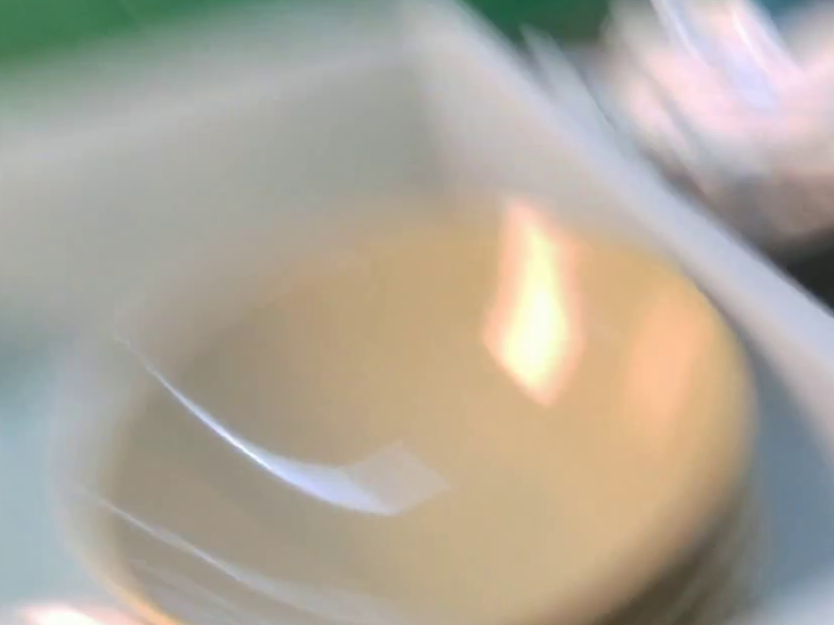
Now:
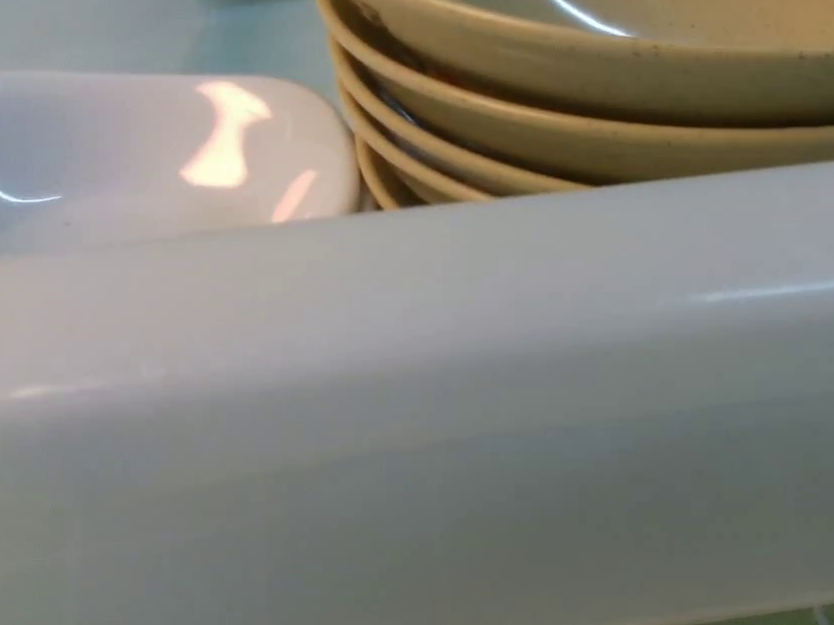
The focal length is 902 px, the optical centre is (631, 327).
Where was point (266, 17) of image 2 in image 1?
[29, 394]
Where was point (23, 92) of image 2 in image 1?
out of view
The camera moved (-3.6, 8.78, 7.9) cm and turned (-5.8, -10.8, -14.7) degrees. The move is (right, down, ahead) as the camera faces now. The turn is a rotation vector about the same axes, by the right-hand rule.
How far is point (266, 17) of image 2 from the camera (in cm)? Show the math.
Match in image 1: (29, 394)
Lens distortion: small
Corrected for the turn = (29, 394) rotated by (5.8, 10.8, 14.7) degrees = (259, 181)
Disparity in y = 181 − 17 = 164 px
Pixels from centre = 181 − 327 = -146 px
Depth = (focal length × move down − pixels from centre × move ahead) ÷ disparity = (902 × 8.78 − (-146) × 7.9) ÷ 164 = (7919.56 − (-1153.4)) ÷ 164 = 9072.96 ÷ 164 = 55.3 cm
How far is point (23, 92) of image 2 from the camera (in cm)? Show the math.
Match in image 1: out of view, so can't triangulate
Estimated depth ≈ 26.1 cm
